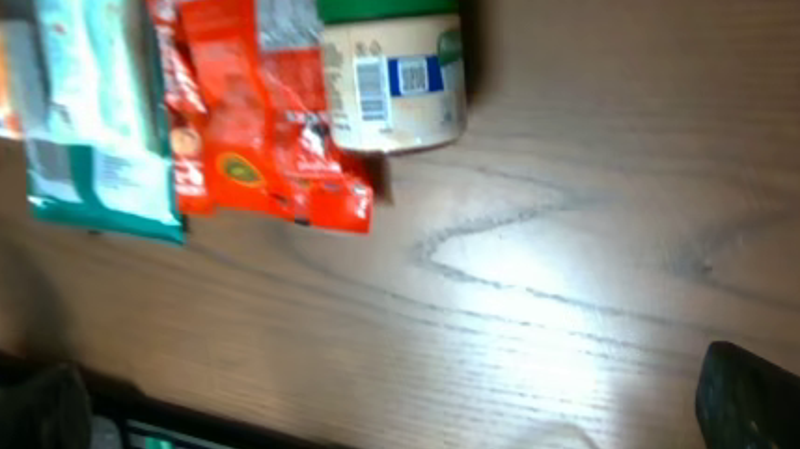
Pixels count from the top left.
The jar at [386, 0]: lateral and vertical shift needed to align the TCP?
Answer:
right by 0.2 cm and up by 3.6 cm
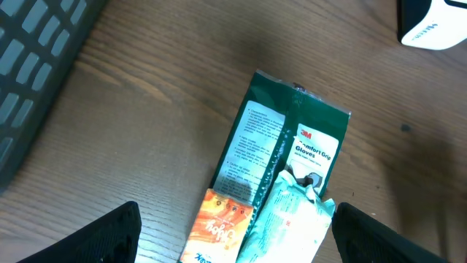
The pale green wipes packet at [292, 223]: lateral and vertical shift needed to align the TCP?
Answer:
right by 6.1 cm and down by 12.3 cm
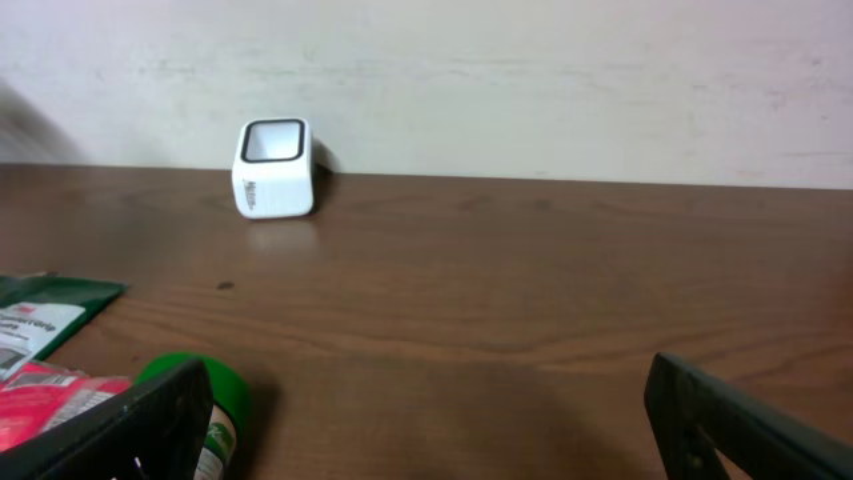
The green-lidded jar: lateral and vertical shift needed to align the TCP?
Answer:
left by 10.5 cm and down by 10.8 cm
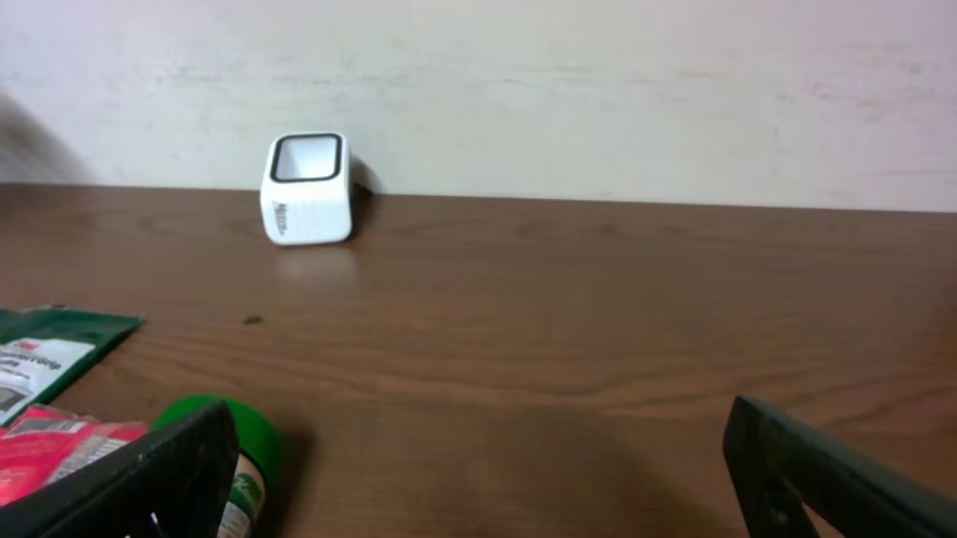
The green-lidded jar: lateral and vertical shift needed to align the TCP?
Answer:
left by 10.5 cm and down by 10.8 cm
